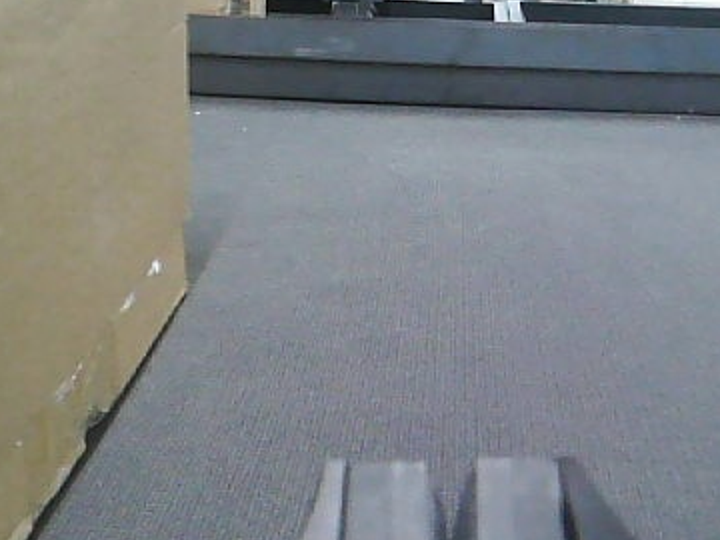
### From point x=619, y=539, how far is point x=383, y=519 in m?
0.023 metres.

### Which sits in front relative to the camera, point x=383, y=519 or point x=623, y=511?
Point x=383, y=519.

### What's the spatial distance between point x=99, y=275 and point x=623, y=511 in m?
0.225 metres.

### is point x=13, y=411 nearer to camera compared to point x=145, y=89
Yes.

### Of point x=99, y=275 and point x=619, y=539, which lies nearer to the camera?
Point x=619, y=539.

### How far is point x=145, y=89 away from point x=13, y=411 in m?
0.165 metres.

